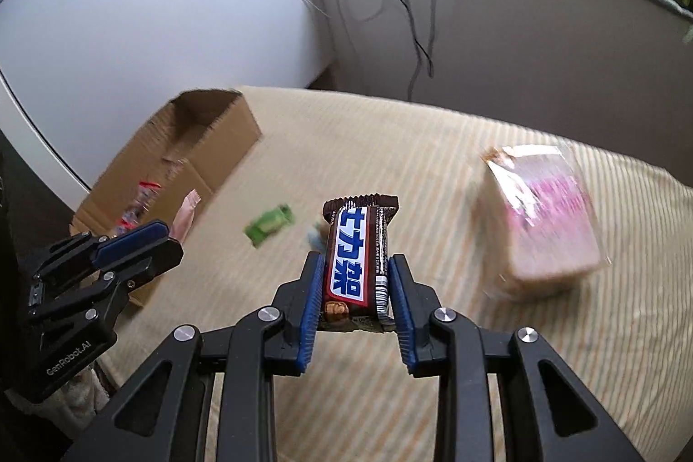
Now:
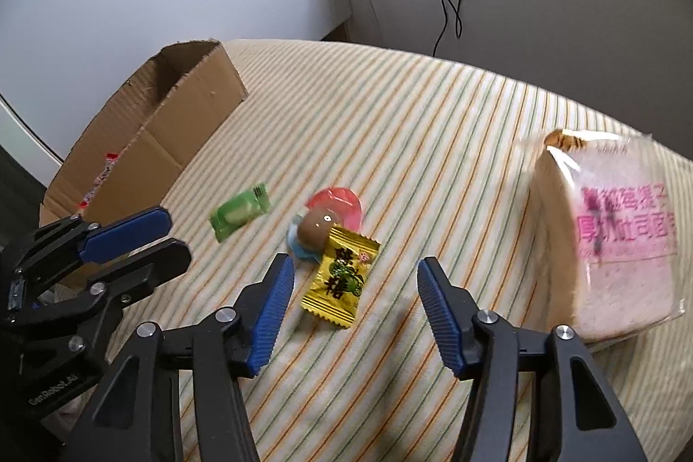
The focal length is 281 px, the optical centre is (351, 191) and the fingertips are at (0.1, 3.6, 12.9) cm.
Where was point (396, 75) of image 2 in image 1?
[377, 117]
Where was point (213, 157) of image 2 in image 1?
[241, 184]
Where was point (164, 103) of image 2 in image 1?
[203, 141]
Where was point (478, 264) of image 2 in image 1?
[445, 245]
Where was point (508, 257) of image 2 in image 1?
[466, 239]
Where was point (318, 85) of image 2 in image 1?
[318, 127]
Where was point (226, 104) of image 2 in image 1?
[245, 142]
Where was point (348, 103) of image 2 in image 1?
[343, 140]
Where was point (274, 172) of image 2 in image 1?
[293, 193]
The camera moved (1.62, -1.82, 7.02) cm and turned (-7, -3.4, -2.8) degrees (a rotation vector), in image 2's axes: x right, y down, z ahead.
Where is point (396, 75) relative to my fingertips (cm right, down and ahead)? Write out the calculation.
Same point in image 1: (377, 117)
Lens distortion: small
With the camera's turn undone = (377, 117) rotated by (7, 3.4, 2.8) degrees = (400, 80)
Disparity in y = 80 - 75 = 5 px, too small to triangulate
Depth ≈ 21.5 cm
Right of the camera ≈ 3.7 cm
Down from the camera ≈ -9.5 cm
From the fingertips = (right, down, depth) - fingertips = (3.7, -9.5, 21.5) - (0.1, 3.6, 12.9) = (3.6, -13.1, 8.6) cm
Between the fingers? no
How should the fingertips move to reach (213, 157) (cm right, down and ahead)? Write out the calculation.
Same point in image 1: (241, 184)
Lens distortion: too large to triangulate
Depth ≈ 21.5 cm
Right of the camera ≈ -11.5 cm
Down from the camera ≈ -2.9 cm
From the fingertips = (right, down, depth) - fingertips = (-11.5, -2.9, 21.5) - (0.1, 3.6, 12.9) = (-11.6, -6.5, 8.6) cm
Between the fingers? no
